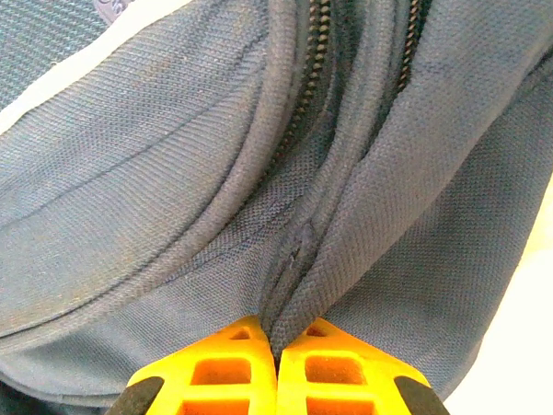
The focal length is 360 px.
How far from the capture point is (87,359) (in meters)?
0.145

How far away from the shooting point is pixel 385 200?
87 mm

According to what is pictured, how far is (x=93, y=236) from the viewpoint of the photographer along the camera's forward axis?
0.114 meters

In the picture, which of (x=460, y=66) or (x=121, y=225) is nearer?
(x=460, y=66)

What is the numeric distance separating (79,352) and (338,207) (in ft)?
0.409

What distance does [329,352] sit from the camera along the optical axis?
72 mm

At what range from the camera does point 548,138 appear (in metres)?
0.098

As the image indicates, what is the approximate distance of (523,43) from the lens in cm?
8.1

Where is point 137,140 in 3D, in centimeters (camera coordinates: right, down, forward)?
(-4.0, -1.9, 10.4)

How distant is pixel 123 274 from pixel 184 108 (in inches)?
2.11

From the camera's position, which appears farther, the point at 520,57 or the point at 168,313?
the point at 168,313

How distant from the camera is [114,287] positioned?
0.112m

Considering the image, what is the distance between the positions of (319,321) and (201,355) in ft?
0.098

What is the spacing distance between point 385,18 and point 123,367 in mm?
148

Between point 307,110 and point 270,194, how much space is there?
0.025 metres

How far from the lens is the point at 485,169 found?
0.341ft

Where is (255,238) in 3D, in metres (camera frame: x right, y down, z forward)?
(-0.006, 0.009, 0.105)

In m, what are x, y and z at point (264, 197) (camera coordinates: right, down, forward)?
(-0.003, -0.003, 0.102)

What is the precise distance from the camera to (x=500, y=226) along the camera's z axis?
0.347 feet

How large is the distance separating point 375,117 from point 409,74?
0.042 feet

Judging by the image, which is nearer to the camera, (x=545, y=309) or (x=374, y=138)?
(x=374, y=138)
